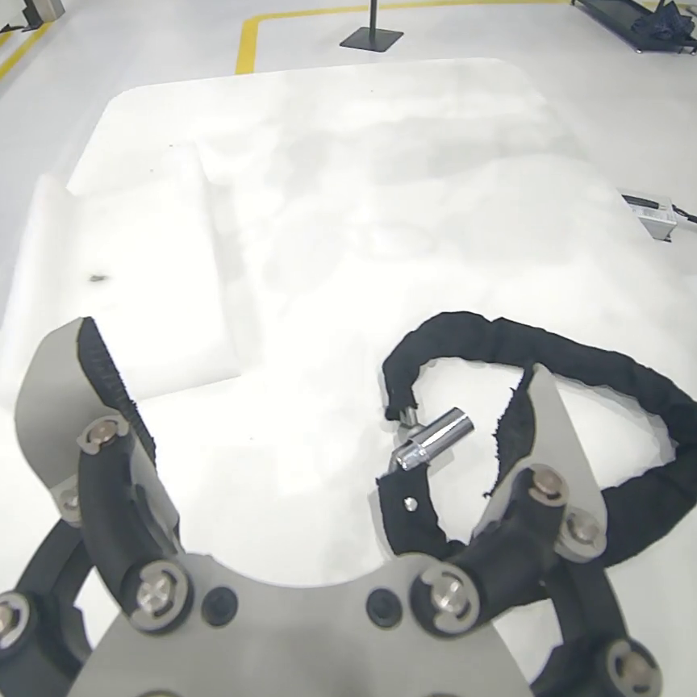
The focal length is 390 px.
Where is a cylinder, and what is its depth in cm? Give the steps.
Location: (435, 440)
Edges: (398, 463), (467, 415)
Apparent size = sqrt((467 - 398)**2 + (463 - 415)**2) = 84 px
True size ~ 5.0 cm
Distance from the camera = focal length * true size / apparent size = 390 * 5.0 / 84 = 23.2 cm
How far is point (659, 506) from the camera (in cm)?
20.5
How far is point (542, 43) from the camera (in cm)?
202.1
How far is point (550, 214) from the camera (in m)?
0.370
